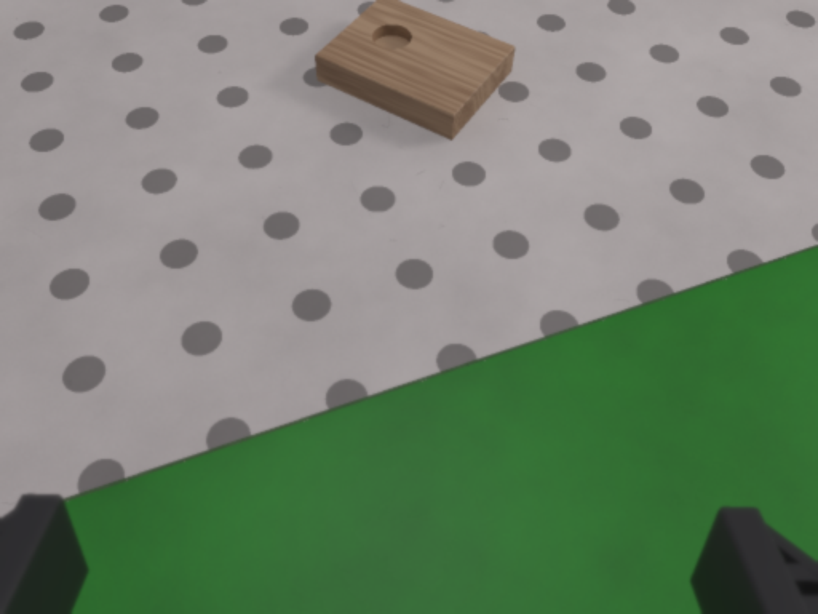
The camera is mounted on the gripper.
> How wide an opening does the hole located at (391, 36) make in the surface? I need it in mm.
19
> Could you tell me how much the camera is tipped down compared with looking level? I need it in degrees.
56
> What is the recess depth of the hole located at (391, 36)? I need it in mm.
6
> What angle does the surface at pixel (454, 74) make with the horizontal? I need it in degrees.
0
